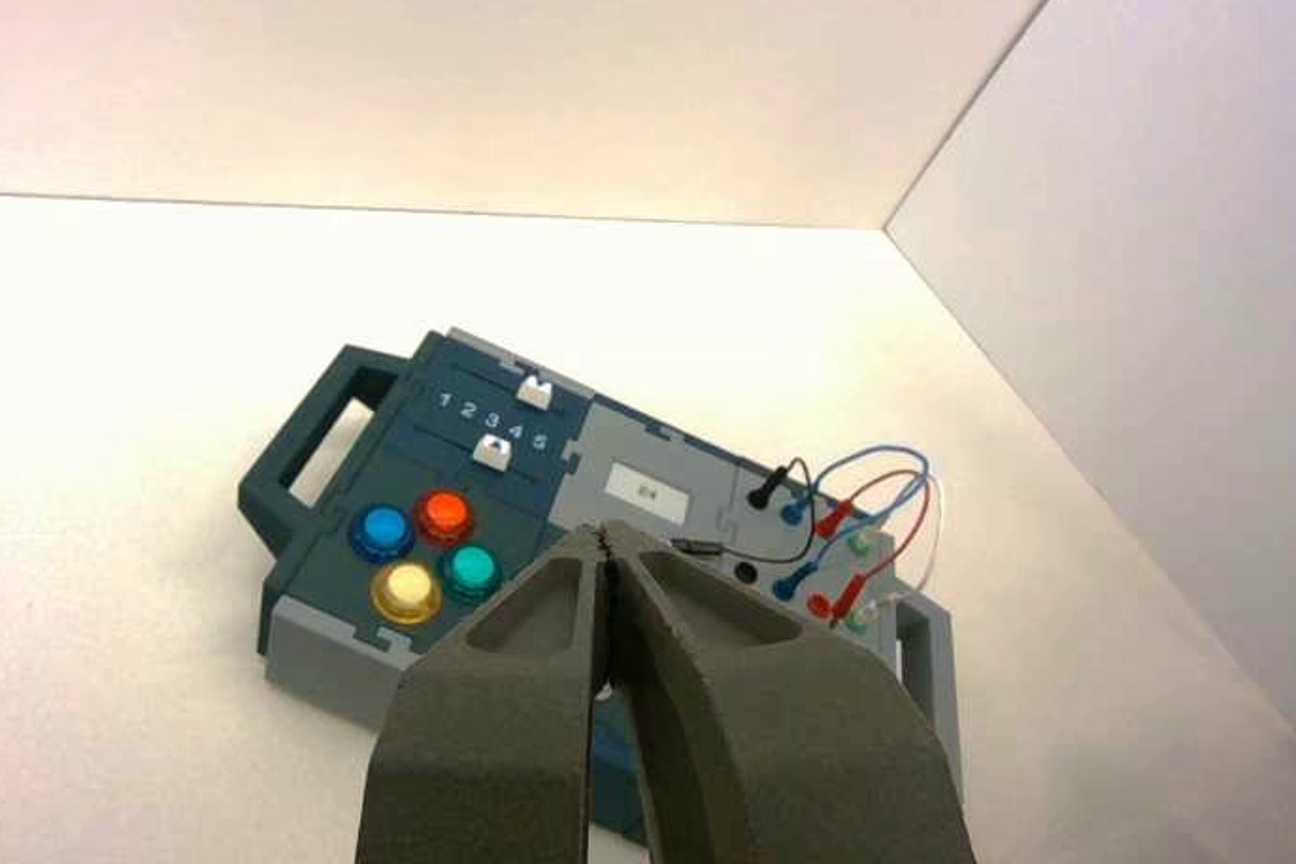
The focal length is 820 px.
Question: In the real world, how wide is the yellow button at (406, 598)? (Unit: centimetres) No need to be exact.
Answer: About 3 cm

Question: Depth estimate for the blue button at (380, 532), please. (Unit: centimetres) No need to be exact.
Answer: About 39 cm

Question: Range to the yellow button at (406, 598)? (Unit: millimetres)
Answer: About 377 mm

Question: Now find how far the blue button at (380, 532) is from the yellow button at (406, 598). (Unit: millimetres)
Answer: About 36 mm

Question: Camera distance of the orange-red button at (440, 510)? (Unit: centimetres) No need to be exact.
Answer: About 41 cm

